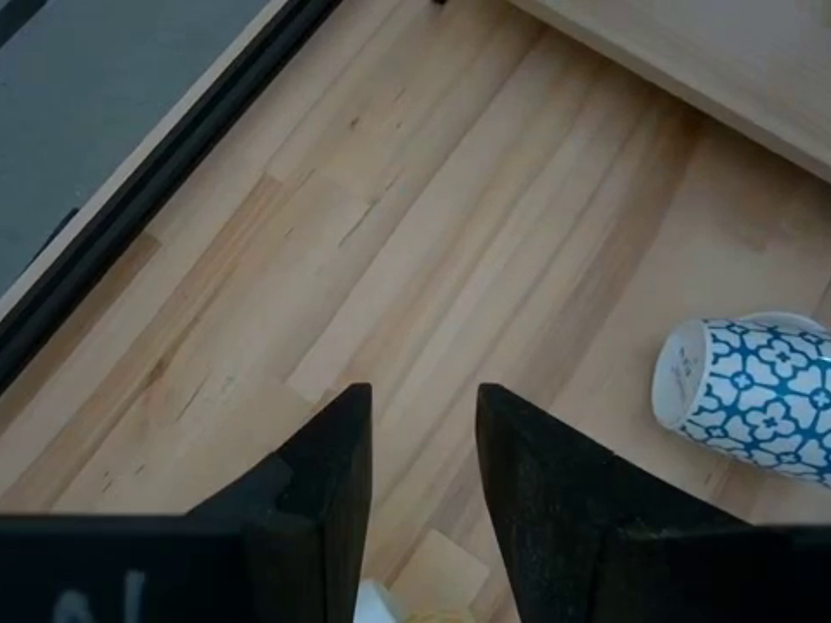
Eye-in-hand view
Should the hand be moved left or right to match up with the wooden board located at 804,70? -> Right
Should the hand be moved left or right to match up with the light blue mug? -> Right
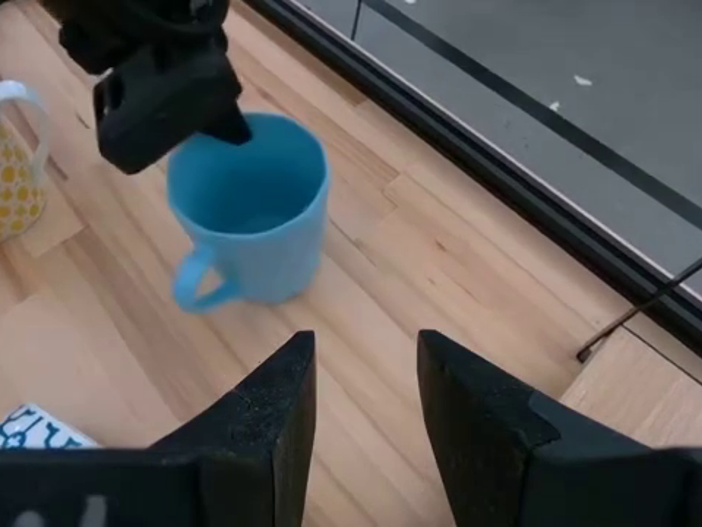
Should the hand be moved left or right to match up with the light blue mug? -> Left
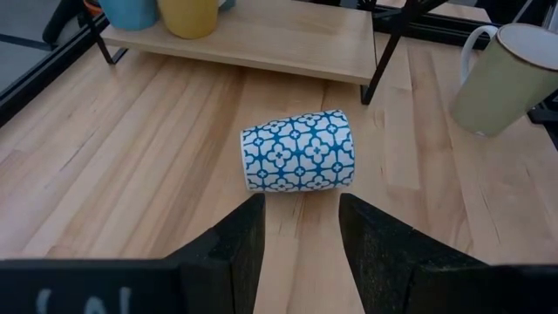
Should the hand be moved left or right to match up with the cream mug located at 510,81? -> Right
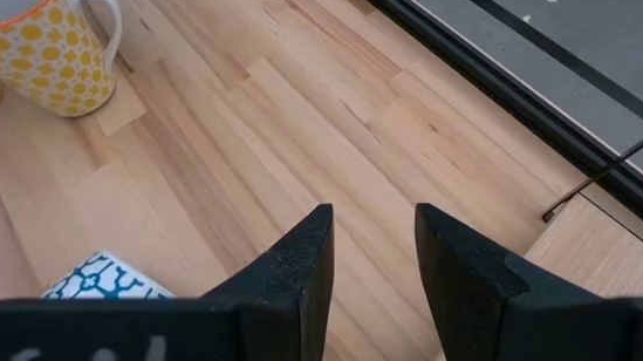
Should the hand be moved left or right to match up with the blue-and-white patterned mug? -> Left
